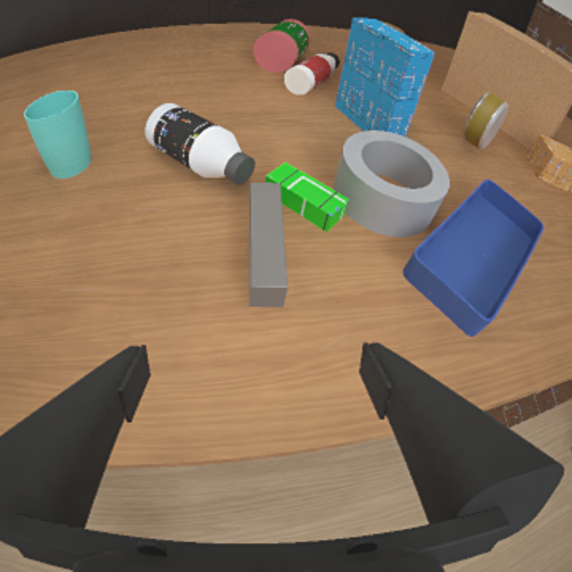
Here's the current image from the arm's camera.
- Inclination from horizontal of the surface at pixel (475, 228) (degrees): 0°
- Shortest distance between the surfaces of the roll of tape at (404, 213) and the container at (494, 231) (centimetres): 1.3 cm
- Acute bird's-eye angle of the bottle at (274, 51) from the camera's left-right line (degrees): 72°
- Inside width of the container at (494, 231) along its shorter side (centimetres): 8.7 cm
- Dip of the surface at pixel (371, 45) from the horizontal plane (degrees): 90°
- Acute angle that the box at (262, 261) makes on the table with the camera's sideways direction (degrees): 87°
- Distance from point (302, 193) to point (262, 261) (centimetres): 9.3 cm
